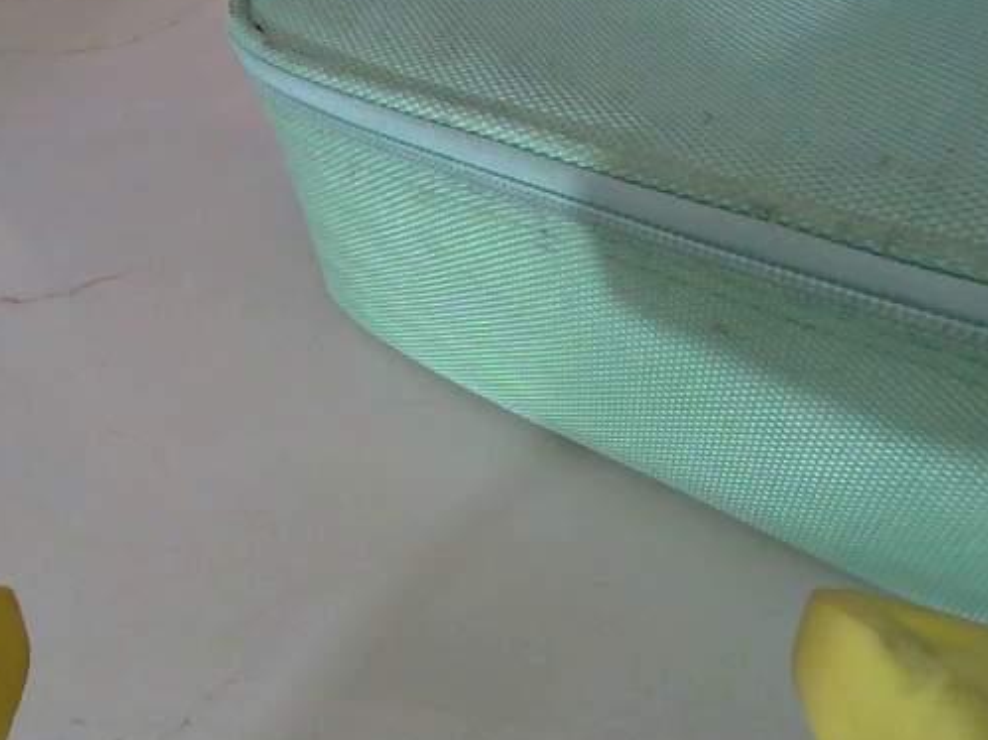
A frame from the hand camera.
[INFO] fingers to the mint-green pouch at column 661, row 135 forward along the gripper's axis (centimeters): 6.4
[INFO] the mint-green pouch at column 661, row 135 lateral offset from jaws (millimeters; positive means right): +42
